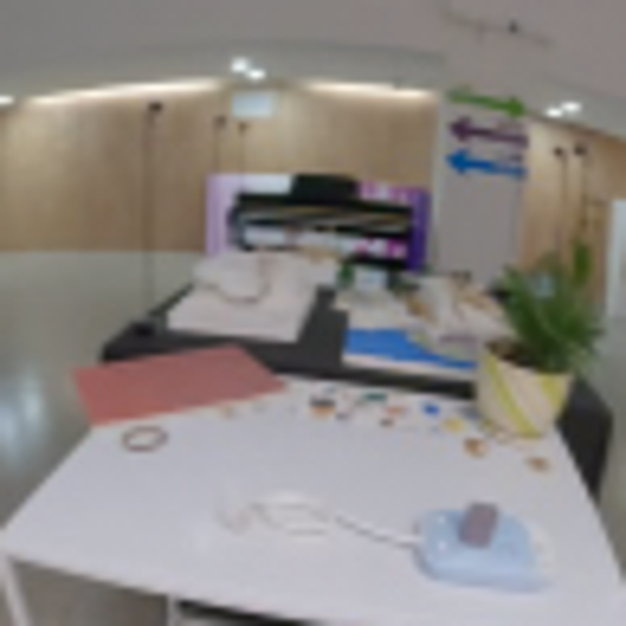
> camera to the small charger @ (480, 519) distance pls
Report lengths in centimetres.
I'd estimate 60.3cm.
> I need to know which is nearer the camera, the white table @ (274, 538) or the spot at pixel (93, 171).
The white table @ (274, 538), I think.
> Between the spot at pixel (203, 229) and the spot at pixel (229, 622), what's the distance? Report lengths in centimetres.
Estimated: 523.4cm.
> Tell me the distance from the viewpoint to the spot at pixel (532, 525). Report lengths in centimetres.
I'd say 67.3cm.
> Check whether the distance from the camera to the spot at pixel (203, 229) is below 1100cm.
yes
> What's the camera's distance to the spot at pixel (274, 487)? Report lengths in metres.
About 0.736m from the camera.
